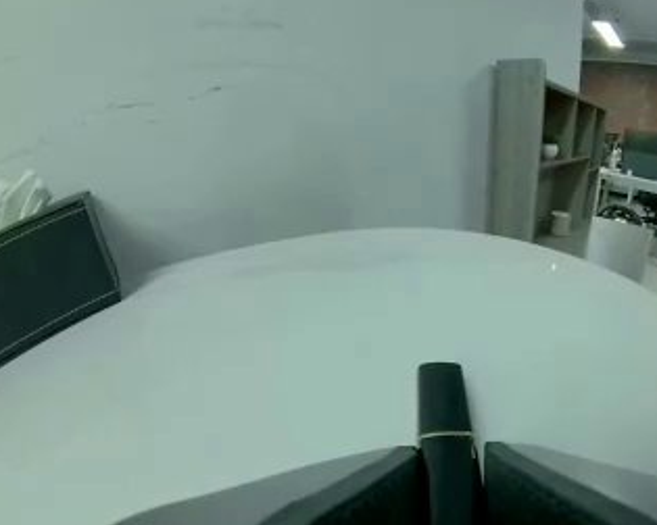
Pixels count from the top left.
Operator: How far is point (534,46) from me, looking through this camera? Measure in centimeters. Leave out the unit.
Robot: 77
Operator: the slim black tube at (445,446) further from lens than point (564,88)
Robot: no
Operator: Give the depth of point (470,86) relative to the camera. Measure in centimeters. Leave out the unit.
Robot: 66
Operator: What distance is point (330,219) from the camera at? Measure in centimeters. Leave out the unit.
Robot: 54
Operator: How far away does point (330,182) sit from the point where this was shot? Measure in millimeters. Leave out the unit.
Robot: 528
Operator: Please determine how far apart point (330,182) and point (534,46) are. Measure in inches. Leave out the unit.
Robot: 35
